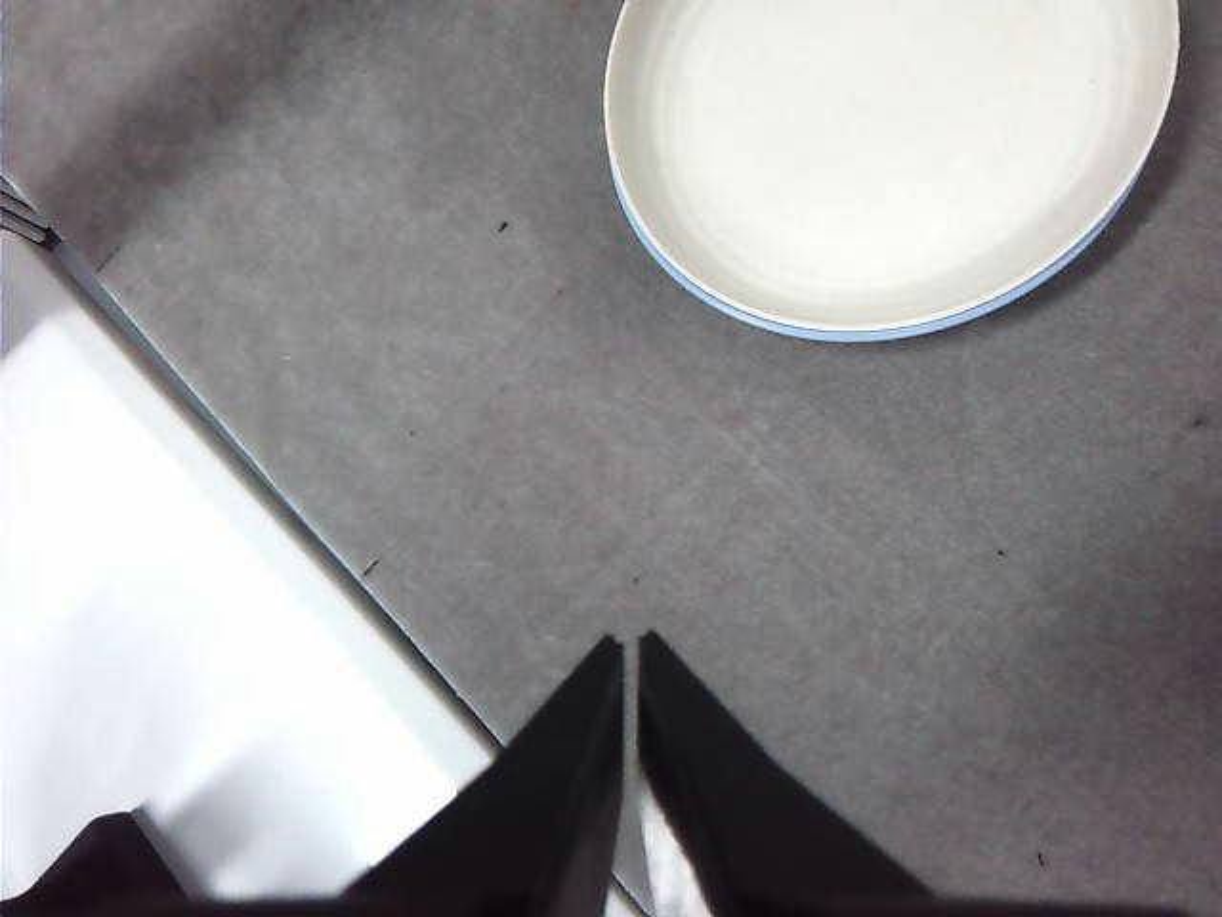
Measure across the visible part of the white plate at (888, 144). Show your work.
Real size: about 18.5 cm
Edge pixels: (611, 170), (1140, 170)
Size in the image = 1140 - 611 = 529 px
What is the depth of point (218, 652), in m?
0.365
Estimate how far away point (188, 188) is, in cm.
42.6
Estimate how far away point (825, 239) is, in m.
0.333
